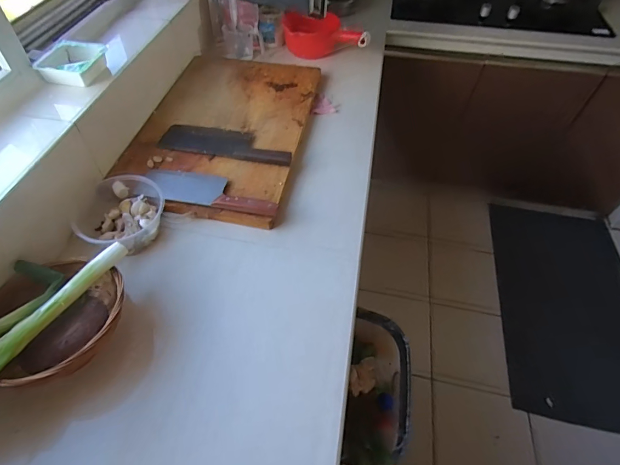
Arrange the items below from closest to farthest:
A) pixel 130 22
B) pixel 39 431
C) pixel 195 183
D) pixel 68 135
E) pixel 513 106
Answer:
pixel 39 431 → pixel 68 135 → pixel 195 183 → pixel 130 22 → pixel 513 106

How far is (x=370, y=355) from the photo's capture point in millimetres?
715

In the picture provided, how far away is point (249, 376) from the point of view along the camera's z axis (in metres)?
0.559

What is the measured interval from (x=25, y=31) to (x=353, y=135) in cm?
75.6

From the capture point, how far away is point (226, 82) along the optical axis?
3.294 ft

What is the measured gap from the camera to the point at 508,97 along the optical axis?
4.959 feet

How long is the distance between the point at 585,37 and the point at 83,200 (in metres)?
1.601

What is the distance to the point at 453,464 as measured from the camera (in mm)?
1190

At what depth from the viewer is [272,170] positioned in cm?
79.6

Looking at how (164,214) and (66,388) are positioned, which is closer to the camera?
(66,388)

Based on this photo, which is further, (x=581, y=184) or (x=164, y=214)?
(x=581, y=184)

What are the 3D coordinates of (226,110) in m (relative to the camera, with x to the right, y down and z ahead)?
(-0.215, -0.309, 0.930)

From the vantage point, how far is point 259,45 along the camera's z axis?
3.665ft

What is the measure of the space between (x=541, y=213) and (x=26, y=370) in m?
1.974

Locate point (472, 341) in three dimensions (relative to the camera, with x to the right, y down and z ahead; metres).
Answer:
(0.591, 0.401, 1.441)

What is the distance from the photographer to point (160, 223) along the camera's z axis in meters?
0.689

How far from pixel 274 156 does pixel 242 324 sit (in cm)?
38.3

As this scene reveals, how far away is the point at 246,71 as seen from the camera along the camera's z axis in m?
1.040

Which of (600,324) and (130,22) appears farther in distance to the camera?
(600,324)

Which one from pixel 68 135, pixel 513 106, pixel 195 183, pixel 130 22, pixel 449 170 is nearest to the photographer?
pixel 68 135

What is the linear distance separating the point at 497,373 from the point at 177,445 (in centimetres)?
122.6

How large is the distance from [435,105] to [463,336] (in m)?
0.919

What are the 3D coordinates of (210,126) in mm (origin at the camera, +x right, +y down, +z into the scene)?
(-243, -257, 890)
